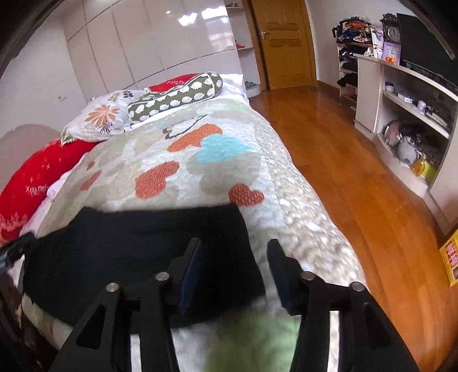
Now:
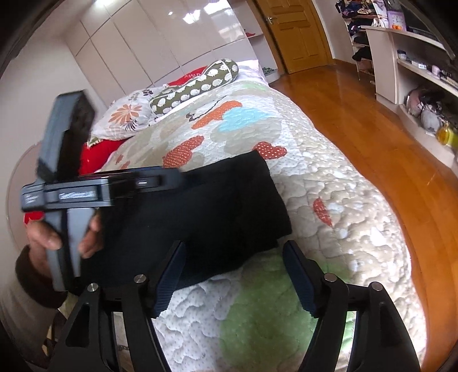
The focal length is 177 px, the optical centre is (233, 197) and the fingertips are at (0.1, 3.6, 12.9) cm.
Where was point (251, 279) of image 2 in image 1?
[227, 333]
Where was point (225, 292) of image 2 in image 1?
[204, 341]
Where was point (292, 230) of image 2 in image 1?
[265, 290]
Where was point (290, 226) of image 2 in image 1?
[263, 287]
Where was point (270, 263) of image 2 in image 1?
[244, 318]
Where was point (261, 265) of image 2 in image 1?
[235, 321]
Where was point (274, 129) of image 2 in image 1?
[253, 168]
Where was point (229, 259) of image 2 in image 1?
[205, 307]
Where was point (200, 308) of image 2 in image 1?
[181, 352]
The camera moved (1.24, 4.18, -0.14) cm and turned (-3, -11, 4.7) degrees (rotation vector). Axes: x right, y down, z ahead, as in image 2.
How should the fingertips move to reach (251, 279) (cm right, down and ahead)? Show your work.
In image 1: (227, 333)
Lens distortion: too large to triangulate
Depth by eye ≈ 11.2 cm
Right of the camera ≈ 1.2 cm
Down from the camera ≈ 5.7 cm
From the fingertips = (right, down, depth) - fingertips = (1.2, 5.7, 11.2) - (0.1, 3.6, 12.9) = (1.1, 2.1, -1.7) cm
Is that point where the fingertips would close? maybe
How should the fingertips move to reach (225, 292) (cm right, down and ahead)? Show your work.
In image 1: (204, 341)
Lens distortion: too large to triangulate
Depth by eye ≈ 11.3 cm
Right of the camera ≈ -0.6 cm
Down from the camera ≈ 6.8 cm
From the fingertips = (right, down, depth) - fingertips = (-0.6, 6.8, 11.3) - (0.1, 3.6, 12.9) = (-0.7, 3.2, -1.6) cm
Is that point where the fingertips would close? no
